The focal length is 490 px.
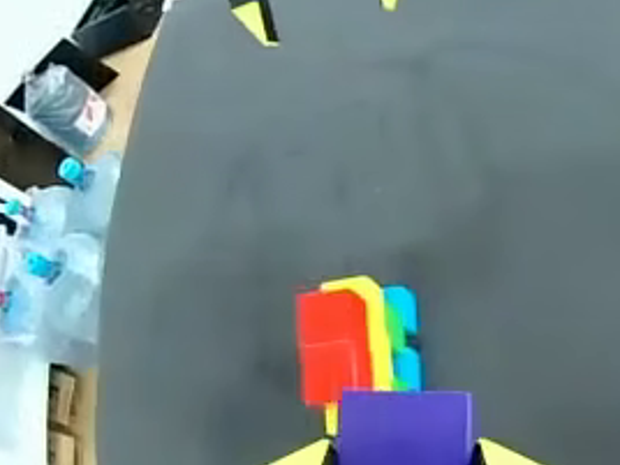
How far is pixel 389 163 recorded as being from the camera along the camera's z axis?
1.368ft

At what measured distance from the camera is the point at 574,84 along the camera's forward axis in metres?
0.369

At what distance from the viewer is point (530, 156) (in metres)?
0.362

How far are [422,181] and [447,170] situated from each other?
0.023 metres

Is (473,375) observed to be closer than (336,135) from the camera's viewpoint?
Yes

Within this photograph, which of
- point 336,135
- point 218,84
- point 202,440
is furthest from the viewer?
point 218,84

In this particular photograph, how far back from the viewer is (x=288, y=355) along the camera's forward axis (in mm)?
387

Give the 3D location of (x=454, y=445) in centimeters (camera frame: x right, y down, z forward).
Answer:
(3.2, 4.9, 10.1)

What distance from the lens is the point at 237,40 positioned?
59.7 cm

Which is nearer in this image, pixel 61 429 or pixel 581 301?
pixel 581 301

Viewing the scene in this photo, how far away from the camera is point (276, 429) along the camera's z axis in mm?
366

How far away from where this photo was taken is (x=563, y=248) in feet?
1.056

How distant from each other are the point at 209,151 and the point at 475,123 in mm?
284

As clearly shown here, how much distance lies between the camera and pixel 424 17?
1.556ft

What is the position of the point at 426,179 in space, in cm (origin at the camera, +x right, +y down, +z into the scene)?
(9.6, -4.5, 39.5)

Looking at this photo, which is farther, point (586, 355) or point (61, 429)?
point (61, 429)

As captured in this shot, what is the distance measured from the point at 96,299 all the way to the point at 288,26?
0.913m

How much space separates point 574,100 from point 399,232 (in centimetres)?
19.3

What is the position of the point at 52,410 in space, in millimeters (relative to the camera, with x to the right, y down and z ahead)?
(-927, 586, 1450)

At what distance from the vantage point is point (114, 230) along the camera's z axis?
1.806 ft

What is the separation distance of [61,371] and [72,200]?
611 mm

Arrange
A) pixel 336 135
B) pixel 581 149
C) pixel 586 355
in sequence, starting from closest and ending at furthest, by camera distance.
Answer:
pixel 586 355 → pixel 581 149 → pixel 336 135

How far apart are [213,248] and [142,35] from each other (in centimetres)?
219.6
